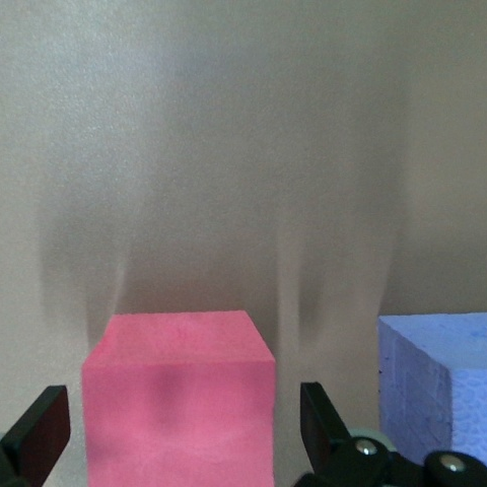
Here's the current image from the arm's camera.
Prompt: Depth of the pink block at pixel <179, 386> from the viewer?
Response: 116 millimetres

Prompt: fingers -> the purple block at pixel <456, 370>: lateral, vertical, depth?
Response: 87 millimetres to the right / 25 millimetres up / 39 millimetres back

Prompt: In the wrist camera, up or down from the end effector centerline, how far is the pink block at pixel <179, 386>?
Response: 24 millimetres up

